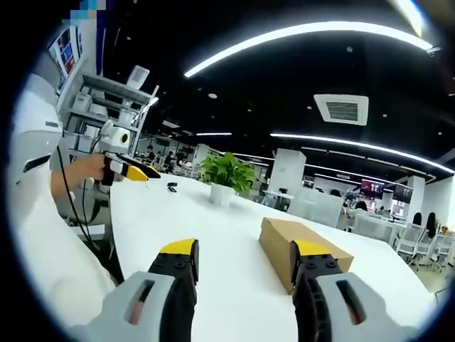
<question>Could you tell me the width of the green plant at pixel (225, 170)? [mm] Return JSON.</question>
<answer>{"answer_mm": 179}</answer>
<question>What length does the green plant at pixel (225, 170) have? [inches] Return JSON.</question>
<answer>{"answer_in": 13.3}</answer>
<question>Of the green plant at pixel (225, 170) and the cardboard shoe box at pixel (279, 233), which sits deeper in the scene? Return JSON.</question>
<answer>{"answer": "green plant"}</answer>
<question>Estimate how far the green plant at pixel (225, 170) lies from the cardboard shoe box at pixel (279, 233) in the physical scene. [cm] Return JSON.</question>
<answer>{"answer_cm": 56.4}</answer>
